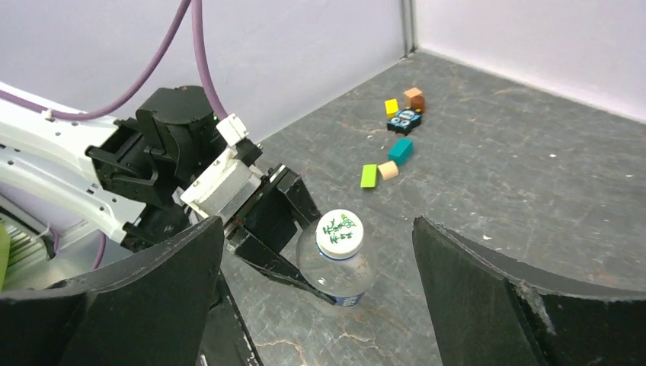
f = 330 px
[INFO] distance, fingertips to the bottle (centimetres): 5.9
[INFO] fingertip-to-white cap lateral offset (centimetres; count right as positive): 1.3
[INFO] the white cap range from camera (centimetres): 20.5
